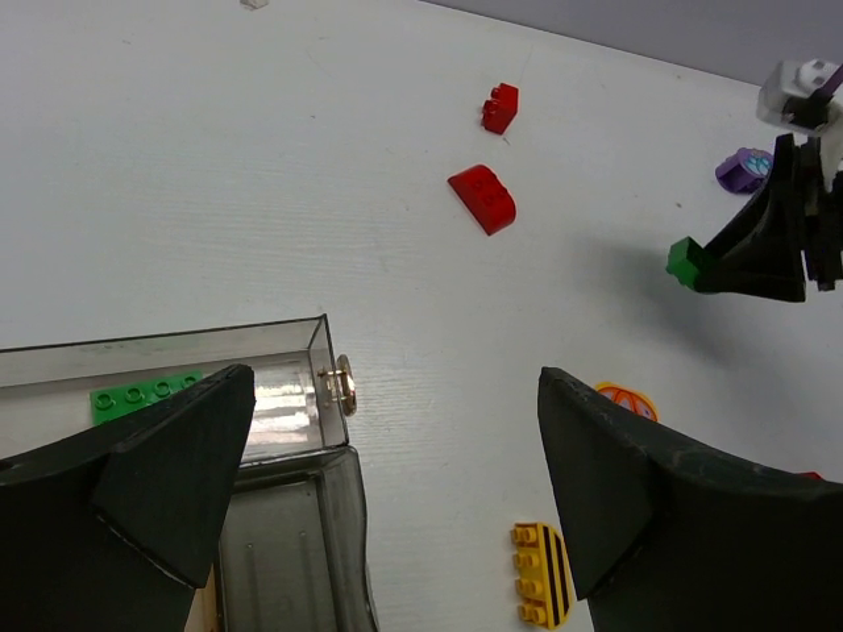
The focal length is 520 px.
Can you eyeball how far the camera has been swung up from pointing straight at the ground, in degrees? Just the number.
29
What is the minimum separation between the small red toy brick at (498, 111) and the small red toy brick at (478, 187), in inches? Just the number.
2.5
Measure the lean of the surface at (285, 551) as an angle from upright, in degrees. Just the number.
89
